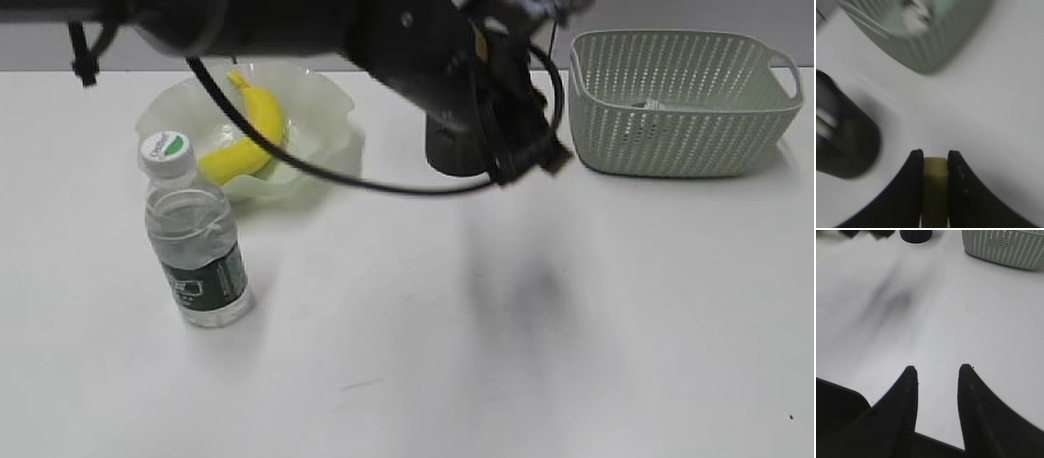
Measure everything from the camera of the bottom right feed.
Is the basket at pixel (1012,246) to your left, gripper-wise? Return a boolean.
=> false
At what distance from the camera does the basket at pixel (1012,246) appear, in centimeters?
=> Roughly 43.5 centimetres from the viewpoint.
